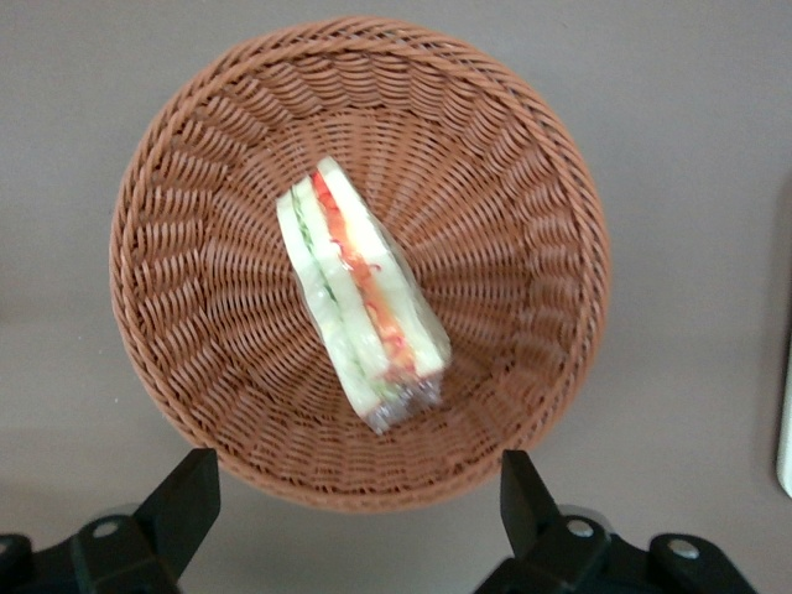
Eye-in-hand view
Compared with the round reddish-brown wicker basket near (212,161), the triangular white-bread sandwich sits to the right in the photo.
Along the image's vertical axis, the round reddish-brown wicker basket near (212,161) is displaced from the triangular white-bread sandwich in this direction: up.
